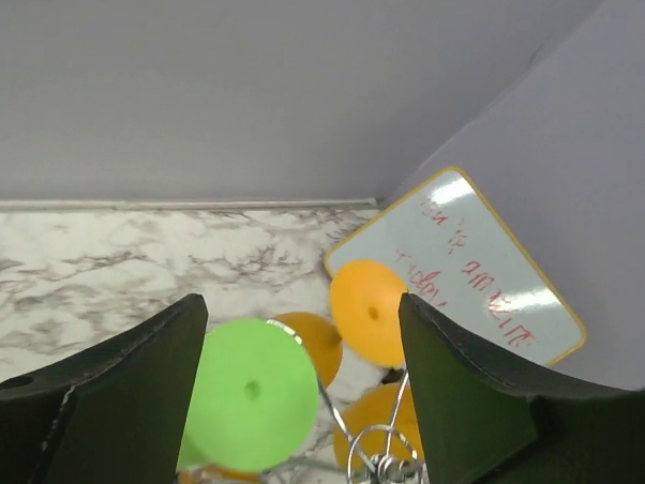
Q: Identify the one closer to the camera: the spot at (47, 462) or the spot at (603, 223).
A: the spot at (47, 462)
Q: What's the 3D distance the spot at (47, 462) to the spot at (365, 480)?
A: 0.215 meters
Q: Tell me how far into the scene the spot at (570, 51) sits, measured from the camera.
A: 0.648 meters
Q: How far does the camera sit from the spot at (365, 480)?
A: 0.239 meters
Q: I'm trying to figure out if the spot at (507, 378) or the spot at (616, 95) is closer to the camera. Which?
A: the spot at (507, 378)
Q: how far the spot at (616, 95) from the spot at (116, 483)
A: 0.751 meters
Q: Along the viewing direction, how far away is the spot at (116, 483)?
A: 0.083 meters
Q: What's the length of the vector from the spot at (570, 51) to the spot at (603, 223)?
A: 0.270 meters
